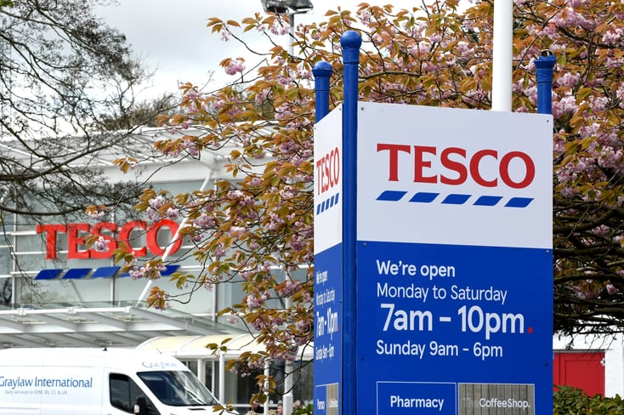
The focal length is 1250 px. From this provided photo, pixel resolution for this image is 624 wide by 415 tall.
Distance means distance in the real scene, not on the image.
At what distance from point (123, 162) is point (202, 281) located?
5.08ft

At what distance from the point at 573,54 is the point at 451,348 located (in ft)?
15.2

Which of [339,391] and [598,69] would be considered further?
[598,69]

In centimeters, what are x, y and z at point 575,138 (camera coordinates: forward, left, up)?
(998, -210, 55)

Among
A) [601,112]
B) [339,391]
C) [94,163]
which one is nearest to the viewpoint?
[339,391]

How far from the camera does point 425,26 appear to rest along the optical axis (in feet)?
40.6

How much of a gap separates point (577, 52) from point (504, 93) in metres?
2.88

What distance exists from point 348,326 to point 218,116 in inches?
251

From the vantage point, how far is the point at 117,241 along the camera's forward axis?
39.7 ft

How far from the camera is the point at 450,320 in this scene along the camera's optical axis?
18.5ft

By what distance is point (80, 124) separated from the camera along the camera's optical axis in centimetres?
1701

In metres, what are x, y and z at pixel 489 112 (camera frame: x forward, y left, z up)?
(5.86, -0.83, 0.44)

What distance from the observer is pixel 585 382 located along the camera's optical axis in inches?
1427

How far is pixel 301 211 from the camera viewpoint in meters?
11.0

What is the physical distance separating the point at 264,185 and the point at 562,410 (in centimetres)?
415

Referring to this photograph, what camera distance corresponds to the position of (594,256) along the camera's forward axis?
11.2 meters

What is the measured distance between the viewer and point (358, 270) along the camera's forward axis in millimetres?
5547

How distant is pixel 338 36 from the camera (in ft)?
40.3

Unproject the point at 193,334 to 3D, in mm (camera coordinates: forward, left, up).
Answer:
(37349, 3545, -3799)

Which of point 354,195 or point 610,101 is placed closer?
point 354,195

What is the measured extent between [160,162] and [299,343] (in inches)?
953

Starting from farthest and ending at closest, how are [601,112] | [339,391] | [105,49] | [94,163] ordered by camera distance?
[94,163] > [105,49] > [601,112] > [339,391]

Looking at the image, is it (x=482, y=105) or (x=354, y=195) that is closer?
(x=354, y=195)
